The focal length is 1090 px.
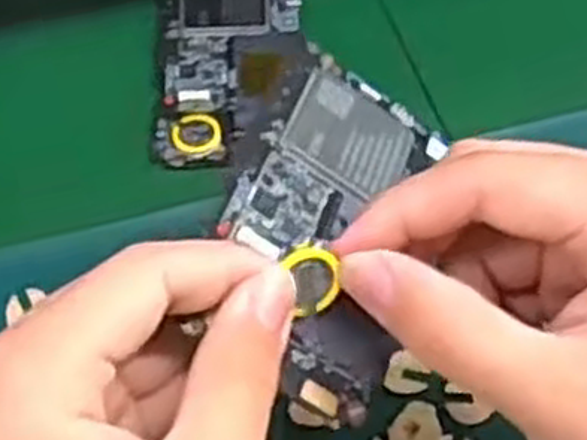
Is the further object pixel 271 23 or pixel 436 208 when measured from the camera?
pixel 271 23

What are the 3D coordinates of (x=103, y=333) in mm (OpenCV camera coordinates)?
(-44, 26, 256)

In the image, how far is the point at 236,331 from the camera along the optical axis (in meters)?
0.276

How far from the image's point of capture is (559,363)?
0.882 ft

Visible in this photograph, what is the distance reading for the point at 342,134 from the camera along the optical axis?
1.160 ft

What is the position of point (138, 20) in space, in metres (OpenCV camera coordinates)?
(-0.076, -0.098, 0.532)

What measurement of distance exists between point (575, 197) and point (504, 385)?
5.1 centimetres

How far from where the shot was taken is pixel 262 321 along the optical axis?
0.282 m

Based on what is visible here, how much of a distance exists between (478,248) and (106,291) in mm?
112

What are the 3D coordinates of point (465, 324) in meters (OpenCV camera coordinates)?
(0.044, 0.027, 0.279)

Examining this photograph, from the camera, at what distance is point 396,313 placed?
28.7 centimetres

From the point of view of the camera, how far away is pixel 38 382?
0.243 metres

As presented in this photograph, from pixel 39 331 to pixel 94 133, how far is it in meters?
0.252

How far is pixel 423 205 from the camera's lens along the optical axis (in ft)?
0.939

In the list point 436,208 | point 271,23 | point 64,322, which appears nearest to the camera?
point 64,322

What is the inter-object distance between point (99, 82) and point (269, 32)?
8.2 centimetres

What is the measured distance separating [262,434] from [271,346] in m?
0.023

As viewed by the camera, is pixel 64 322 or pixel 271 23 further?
pixel 271 23

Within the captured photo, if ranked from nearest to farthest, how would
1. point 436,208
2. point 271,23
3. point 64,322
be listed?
point 64,322, point 436,208, point 271,23

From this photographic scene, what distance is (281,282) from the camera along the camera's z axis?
28.9cm

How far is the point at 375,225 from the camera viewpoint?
0.958 ft

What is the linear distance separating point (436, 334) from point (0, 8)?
0.541 metres
